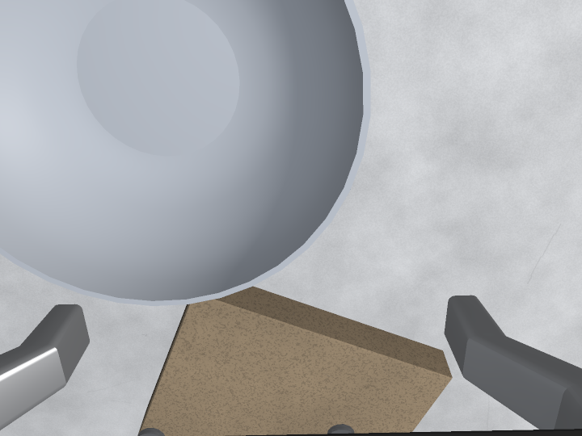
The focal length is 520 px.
**Question:** please estimate depth for the box seen at <288, 372>
**Answer:** It's roughly 31.1 cm from the lens.

**Question:** I'd like the distance from the camera to the surface at <69, 212>.
**Answer:** Somewhere near 26.4 cm.

**Question:** How far is the surface at <303, 300> away from the bowl seen at <175, 140>?
**Answer:** About 12.3 cm.

**Question:** How far off is the bowl seen at <175, 140> from whoever took this picture?
**Answer:** Somewhere near 26.7 cm.

**Question:** Tell me by how much the surface at <219, 363> is farther from the camera than the surface at <403, 45>.
**Answer:** 6.1 cm more distance.

**Question:** How far off is the surface at <259, 72> from whoever took this picture?
**Answer:** The depth is 24.9 cm.

**Question:** The surface at <536, 115> is how far from the camera?
**Answer:** The surface at <536, 115> sits about 26.2 cm away.

**Question:** i need the depth for the surface at <269, 104>
**Answer:** Roughly 25.5 cm.

